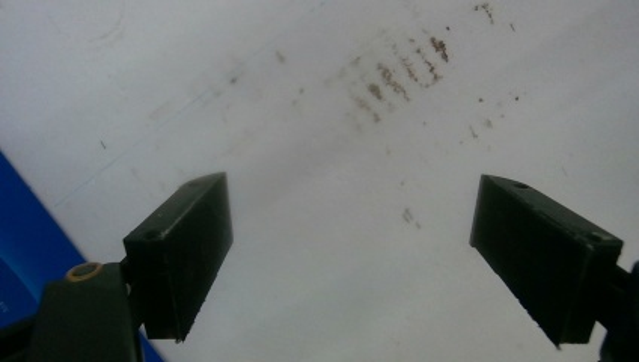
[request] Please tell me the depth of the blue box located at 18,249 as seen from the camera.
[reply] 18.3 cm
[request] How far into the scene is the surface at 181,202, counting from the camera?
[reply] 8.1 cm
[request] Compute the depth of the surface at 163,153 in camera coordinates.
[reply] 20.7 cm
[request] From the camera, how far is the surface at 458,92?
[reply] 19.8 cm
